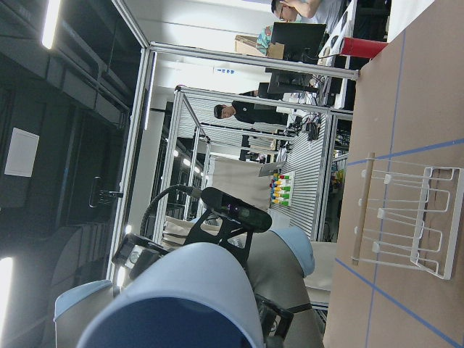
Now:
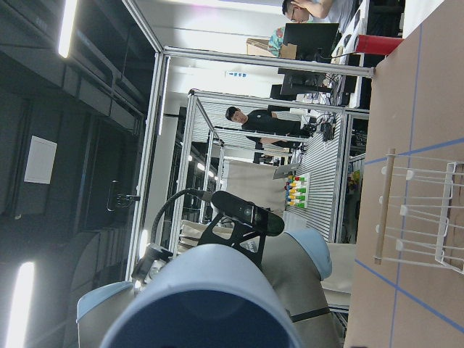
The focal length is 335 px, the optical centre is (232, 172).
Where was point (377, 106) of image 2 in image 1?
[360, 108]
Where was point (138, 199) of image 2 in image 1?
[120, 195]
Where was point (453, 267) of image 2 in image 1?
[427, 269]
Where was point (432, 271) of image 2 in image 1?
[407, 272]
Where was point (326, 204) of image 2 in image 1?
[309, 203]
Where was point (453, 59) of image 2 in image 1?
[433, 66]
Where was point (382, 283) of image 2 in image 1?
[360, 283]
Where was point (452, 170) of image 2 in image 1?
[429, 174]
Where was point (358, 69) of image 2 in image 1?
[344, 71]
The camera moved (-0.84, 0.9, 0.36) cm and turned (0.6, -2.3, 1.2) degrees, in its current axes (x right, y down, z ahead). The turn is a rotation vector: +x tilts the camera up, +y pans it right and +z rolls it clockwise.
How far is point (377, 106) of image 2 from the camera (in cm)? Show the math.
Same point in image 1: (360, 108)
Lens distortion: small
Corrected for the turn = (360, 108) rotated by (-0.6, 2.3, -1.2) degrees = (374, 108)
Parallax in x = 374 - 377 = -3 px, too small to triangulate
Estimated depth ≈ 132.4 cm
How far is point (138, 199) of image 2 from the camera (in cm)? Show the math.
Same point in image 1: (120, 195)
Lens distortion: small
Corrected for the turn = (120, 195) rotated by (-0.6, 2.3, -1.2) degrees = (135, 200)
Parallax in x = 135 - 138 = -3 px, too small to triangulate
Estimated depth ≈ 140.0 cm
